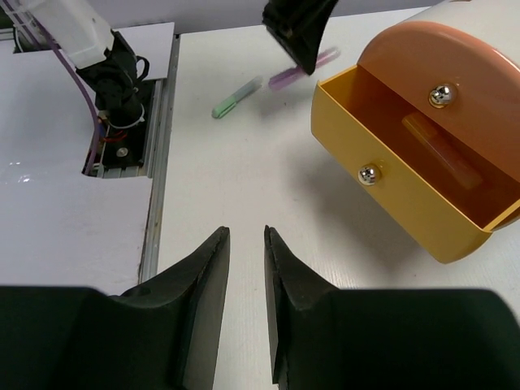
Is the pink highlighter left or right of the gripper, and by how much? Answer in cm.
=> right by 4.4 cm
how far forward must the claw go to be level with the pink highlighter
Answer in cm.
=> 39.9 cm
